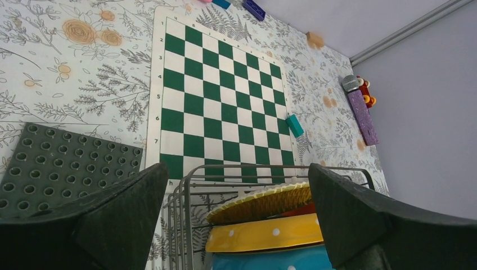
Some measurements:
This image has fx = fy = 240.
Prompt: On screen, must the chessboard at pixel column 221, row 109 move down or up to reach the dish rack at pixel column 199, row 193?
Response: Down.

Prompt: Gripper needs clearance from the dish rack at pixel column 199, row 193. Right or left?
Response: Right.

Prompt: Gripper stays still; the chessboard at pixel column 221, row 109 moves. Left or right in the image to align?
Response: Right.

